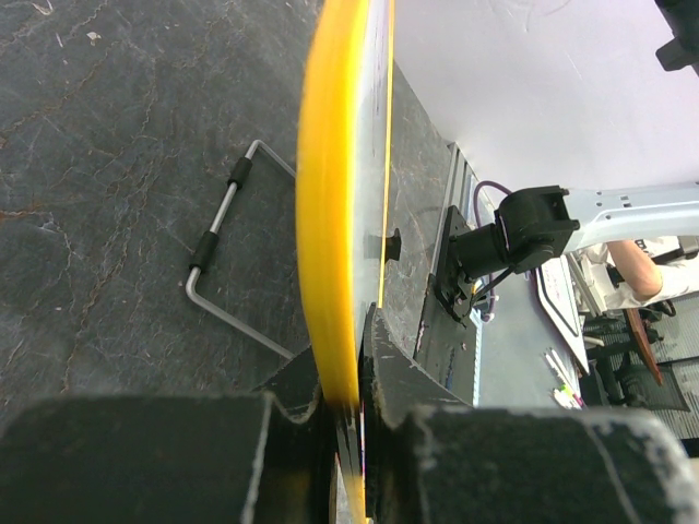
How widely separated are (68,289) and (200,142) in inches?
5.41

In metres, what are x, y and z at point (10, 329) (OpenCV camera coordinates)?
(-0.142, 0.027, 0.173)

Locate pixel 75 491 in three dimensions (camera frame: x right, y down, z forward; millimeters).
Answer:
(-20, 16, 30)

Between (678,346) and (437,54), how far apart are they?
2.986 meters

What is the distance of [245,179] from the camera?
310 mm

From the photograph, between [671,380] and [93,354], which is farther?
[671,380]

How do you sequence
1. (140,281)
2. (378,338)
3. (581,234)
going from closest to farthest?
(378,338) < (140,281) < (581,234)

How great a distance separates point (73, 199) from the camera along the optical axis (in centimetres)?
21.1

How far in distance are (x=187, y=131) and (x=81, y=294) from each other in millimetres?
134

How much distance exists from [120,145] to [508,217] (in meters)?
0.417

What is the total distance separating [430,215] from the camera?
0.585 m

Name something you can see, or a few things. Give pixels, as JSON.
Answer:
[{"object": "wire stand", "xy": [204, 250]}]

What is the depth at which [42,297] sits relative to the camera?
0.186 meters

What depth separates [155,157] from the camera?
0.257 metres

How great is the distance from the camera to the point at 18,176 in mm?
194

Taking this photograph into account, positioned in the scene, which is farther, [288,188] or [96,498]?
[288,188]

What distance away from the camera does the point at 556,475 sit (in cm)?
3.0

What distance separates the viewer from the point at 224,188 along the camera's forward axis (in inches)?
11.62
